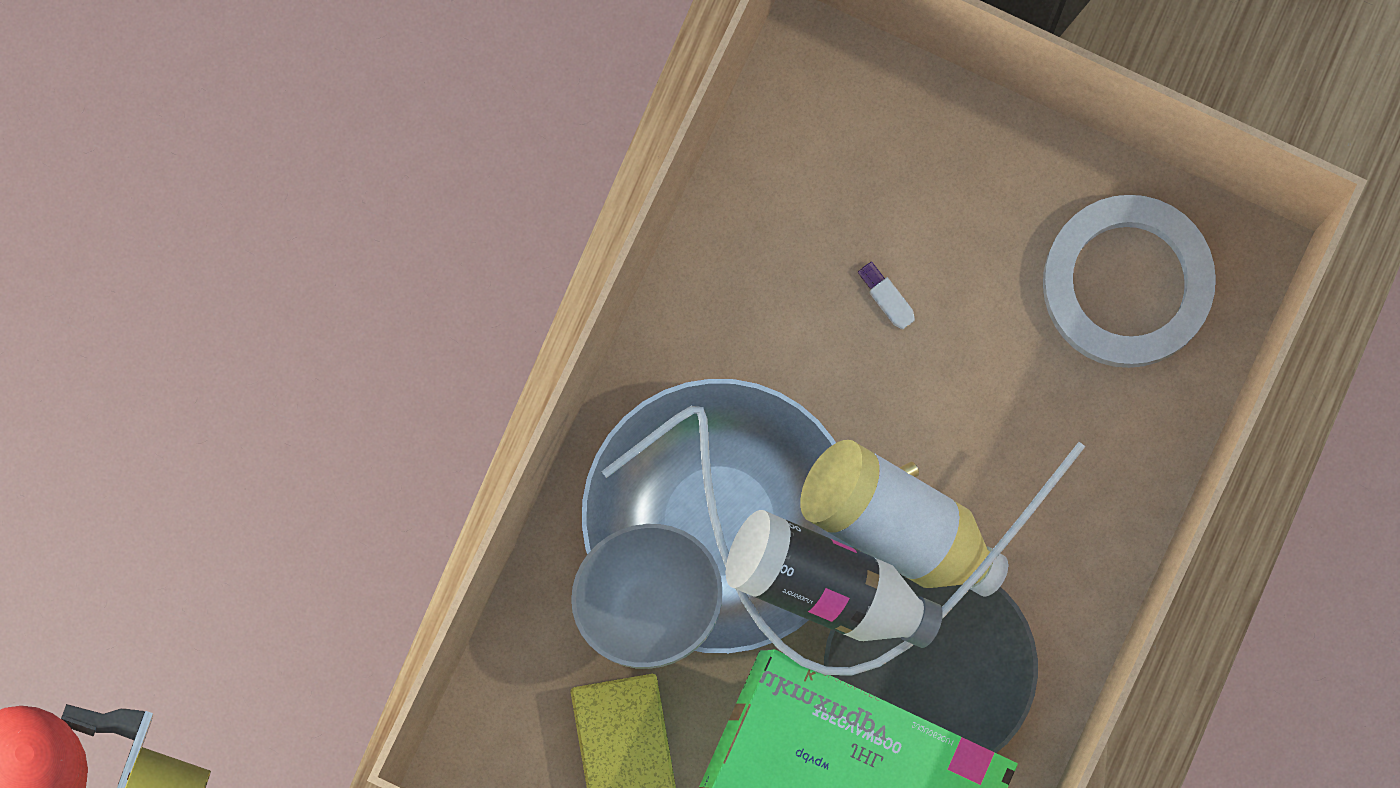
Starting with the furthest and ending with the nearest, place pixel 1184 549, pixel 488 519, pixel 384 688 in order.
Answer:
pixel 384 688, pixel 488 519, pixel 1184 549

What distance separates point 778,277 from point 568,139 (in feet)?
2.857

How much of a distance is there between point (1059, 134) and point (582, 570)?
0.438 meters

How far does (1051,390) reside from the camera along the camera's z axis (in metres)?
3.234

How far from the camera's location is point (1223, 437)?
10.430ft

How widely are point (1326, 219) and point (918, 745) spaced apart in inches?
17.11

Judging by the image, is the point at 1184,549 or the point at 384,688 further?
the point at 384,688

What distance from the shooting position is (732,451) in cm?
322.5

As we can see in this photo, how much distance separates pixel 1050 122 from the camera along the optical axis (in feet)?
10.669

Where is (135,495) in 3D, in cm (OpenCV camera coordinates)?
(-46.9, 8.4, 405.7)

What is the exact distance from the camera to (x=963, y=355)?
3.236 meters

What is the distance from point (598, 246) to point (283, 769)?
3.042ft

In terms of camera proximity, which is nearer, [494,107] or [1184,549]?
[1184,549]

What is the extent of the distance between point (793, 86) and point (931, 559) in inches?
13.82

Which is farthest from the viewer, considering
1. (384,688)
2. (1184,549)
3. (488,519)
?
(384,688)

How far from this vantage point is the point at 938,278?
3242 millimetres

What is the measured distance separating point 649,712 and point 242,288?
100.2cm

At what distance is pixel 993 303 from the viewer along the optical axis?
127.55 inches

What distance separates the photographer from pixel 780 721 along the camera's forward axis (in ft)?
10.183

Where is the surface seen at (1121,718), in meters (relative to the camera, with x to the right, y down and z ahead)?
(0.278, 0.214, 3.215)

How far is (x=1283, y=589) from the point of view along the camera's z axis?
4046 mm

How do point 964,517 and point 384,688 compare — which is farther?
point 384,688

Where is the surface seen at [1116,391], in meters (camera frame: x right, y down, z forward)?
(0.276, -0.002, 3.233)
